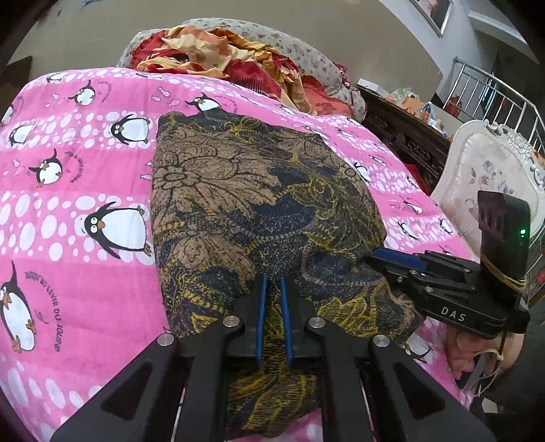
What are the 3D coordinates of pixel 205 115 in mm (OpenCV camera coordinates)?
(-76, -129, 205)

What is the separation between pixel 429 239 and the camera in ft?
1.030

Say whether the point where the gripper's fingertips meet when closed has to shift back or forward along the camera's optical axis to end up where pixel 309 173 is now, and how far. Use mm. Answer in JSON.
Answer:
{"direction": "forward", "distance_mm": 54}

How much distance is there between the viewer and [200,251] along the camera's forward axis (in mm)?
99

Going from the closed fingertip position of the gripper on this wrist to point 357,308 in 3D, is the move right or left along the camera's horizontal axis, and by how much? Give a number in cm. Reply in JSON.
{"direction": "right", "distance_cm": 5.1}

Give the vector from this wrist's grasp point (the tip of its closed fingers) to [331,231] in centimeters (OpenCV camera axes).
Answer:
(4.3, -3.2, 1.7)

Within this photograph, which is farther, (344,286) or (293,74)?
(293,74)

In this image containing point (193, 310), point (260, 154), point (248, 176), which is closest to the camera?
point (193, 310)

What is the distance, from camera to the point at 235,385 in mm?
64

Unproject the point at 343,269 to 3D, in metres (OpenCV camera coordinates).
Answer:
(0.047, 0.027, 0.131)

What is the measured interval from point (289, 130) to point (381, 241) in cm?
17.4

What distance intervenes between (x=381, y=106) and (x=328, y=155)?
1264mm

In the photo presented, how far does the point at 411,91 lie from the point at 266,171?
207.9cm

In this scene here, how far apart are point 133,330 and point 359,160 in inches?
16.11

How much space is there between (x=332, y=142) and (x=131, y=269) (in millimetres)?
340

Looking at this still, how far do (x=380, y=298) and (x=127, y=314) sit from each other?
0.154m

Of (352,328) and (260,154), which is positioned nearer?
(352,328)

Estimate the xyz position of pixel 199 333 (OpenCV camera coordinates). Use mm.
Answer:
(-28, 41, 71)

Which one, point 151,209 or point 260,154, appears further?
point 260,154

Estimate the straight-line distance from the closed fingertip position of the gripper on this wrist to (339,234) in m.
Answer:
0.062

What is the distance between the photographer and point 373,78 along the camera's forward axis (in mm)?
1167

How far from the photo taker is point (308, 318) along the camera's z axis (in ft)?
0.268

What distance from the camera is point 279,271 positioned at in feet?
0.380

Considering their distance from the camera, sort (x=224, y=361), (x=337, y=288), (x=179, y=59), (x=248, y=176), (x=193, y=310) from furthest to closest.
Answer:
(x=179, y=59) → (x=248, y=176) → (x=337, y=288) → (x=193, y=310) → (x=224, y=361)

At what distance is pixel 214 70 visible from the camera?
1.196 feet

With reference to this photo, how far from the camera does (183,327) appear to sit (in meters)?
0.079

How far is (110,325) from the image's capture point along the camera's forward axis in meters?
0.077
